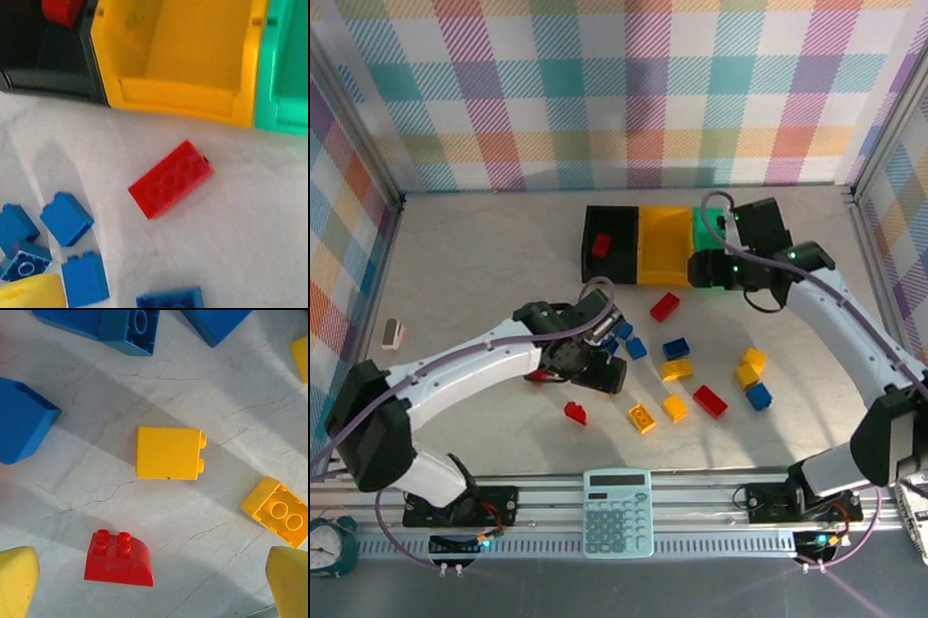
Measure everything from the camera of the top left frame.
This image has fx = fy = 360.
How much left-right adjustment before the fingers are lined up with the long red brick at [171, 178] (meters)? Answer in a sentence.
The lateral offset of the long red brick at [171, 178] from the gripper fingertips is 0.010 m left.

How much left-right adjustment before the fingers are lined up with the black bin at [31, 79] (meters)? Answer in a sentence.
The lateral offset of the black bin at [31, 79] from the gripper fingertips is 0.138 m left.

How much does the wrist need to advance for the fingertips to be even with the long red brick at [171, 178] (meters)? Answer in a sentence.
Along where the gripper points, the separation between its tips and the long red brick at [171, 178] is 0.181 m.

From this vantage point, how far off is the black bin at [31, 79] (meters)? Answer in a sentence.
By my estimate, the black bin at [31, 79] is 0.320 m from the camera.

